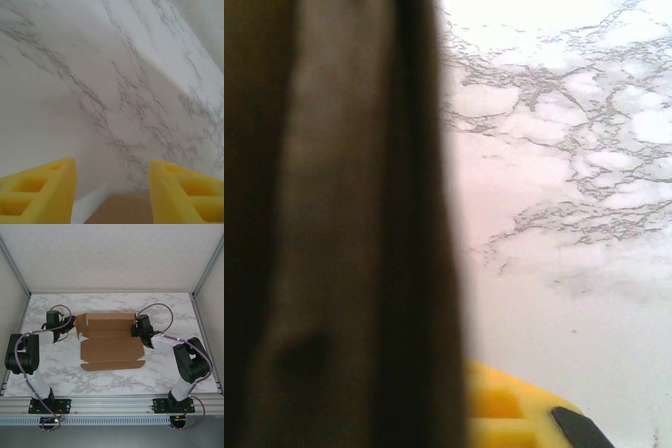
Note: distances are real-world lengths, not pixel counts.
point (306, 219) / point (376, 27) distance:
5 inches.
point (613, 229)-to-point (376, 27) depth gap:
2 inches.
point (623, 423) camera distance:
6 inches.
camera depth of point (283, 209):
7 inches.
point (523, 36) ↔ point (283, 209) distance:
7 inches.
